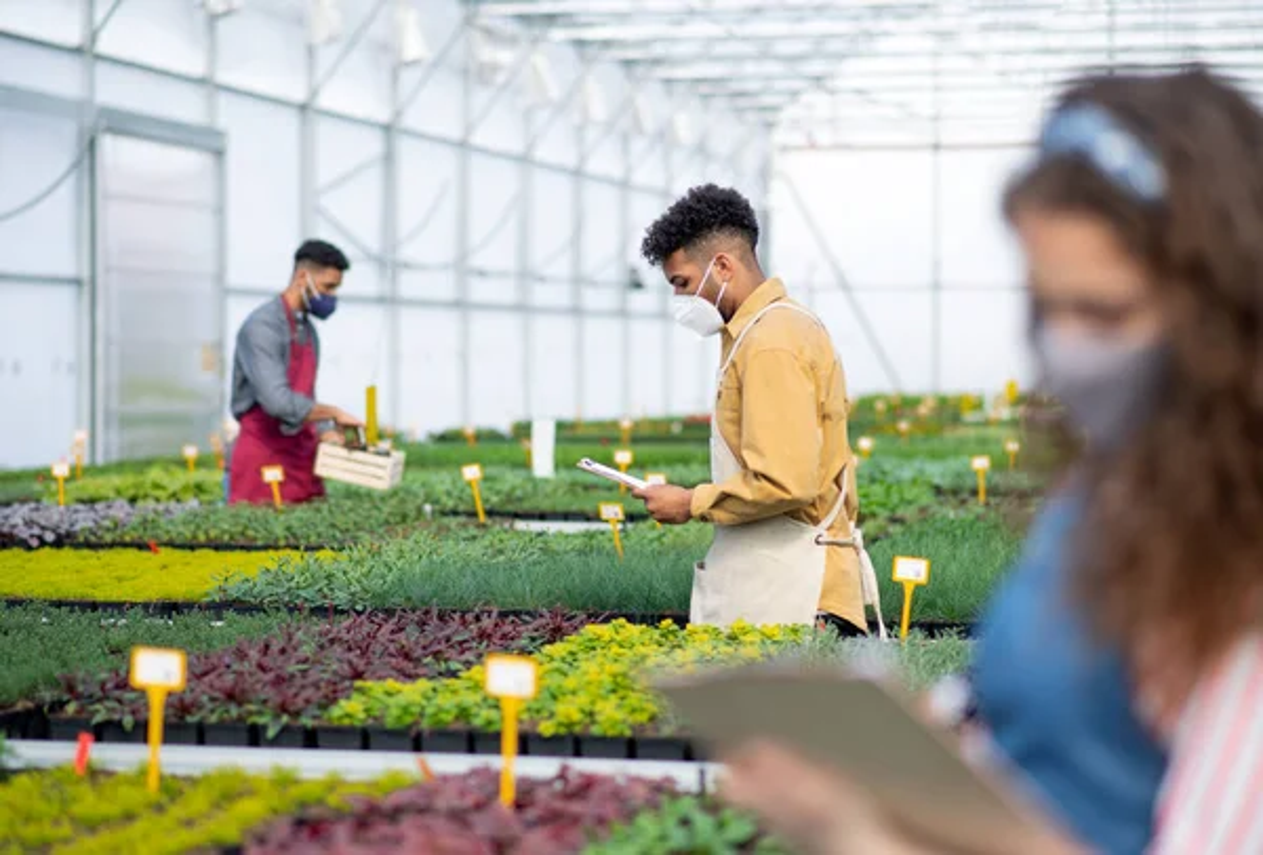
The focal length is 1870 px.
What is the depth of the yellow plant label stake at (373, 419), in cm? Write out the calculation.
Endpoints: (369, 384), (373, 446)
Actual size ~ 25.3 cm
Size in the image = sqrt((373 - 369)**2 + (446 - 384)**2) = 62 px
Depth = focal length * actual size / size in the image = 1870 * 25.3 / 62 = 763.1 cm
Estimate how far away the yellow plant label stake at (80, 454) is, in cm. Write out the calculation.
Endpoints: (81, 429), (76, 479)
Actual size ~ 27.7 cm
Size in the image = sqrt((81 - 76)**2 + (479 - 429)**2) = 50 px
Depth = focal length * actual size / size in the image = 1870 * 27.7 / 50 = 1036.0 cm
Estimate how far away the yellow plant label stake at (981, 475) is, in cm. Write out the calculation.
Endpoints: (980, 455), (980, 504)
Actual size ~ 24.2 cm
Size in the image = 504 - 455 = 49 px
Depth = focal length * actual size / size in the image = 1870 * 24.2 / 49 = 923.6 cm
